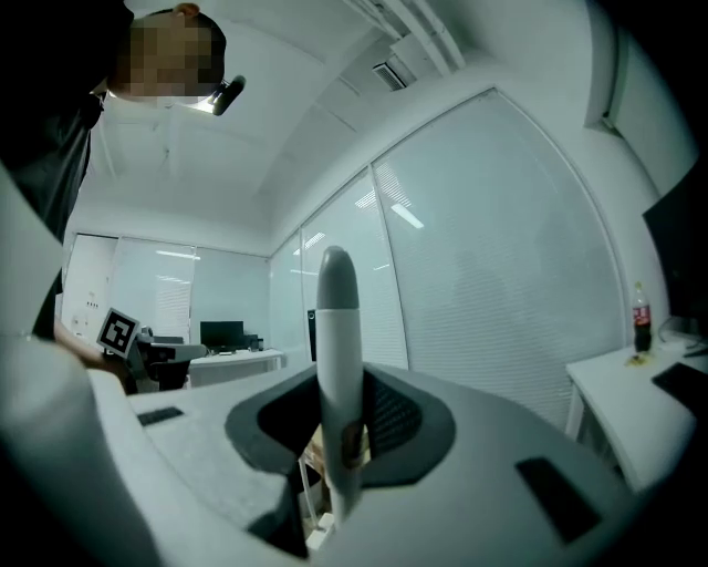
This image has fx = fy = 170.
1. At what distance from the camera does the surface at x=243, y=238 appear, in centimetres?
Approximately 249.4 centimetres.
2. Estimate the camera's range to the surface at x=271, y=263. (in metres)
I'd say 2.637 metres.
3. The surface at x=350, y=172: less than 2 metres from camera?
yes
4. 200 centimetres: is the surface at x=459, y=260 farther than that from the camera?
no
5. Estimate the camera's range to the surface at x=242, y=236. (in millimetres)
2485 millimetres or so.
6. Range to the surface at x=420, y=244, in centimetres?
Its depth is about 93.3 centimetres.
